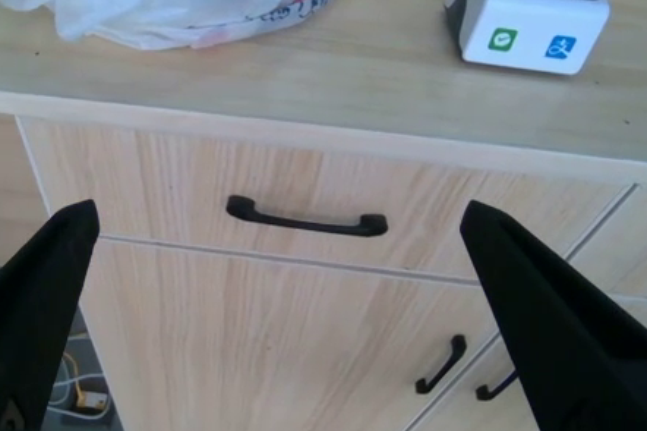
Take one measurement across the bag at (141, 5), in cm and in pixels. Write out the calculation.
True size: about 24.1 cm
Edges: (6, 5), (322, 5)
Apparent size = 322 - 6 = 316 px
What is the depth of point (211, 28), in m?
0.35
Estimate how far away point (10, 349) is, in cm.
8.4
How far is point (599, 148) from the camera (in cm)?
32.5
